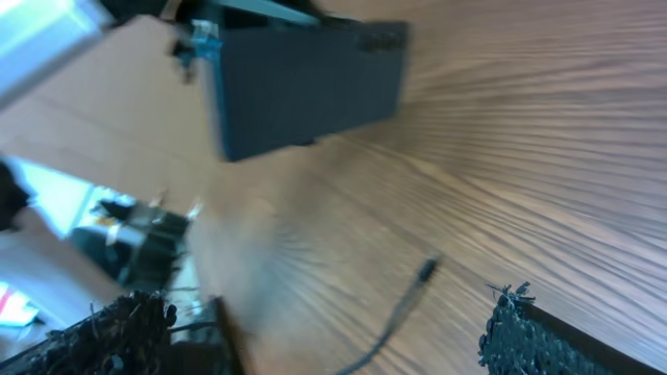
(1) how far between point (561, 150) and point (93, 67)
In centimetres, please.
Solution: Just about 93.8 centimetres.
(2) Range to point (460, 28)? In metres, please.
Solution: It's 0.397 metres away.
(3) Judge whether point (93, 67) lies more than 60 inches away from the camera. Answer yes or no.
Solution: no
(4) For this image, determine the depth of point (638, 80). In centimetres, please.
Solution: 23.5 centimetres from the camera.
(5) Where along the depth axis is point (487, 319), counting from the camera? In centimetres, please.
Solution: Looks like 25.3 centimetres.
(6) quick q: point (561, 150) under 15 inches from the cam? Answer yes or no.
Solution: yes
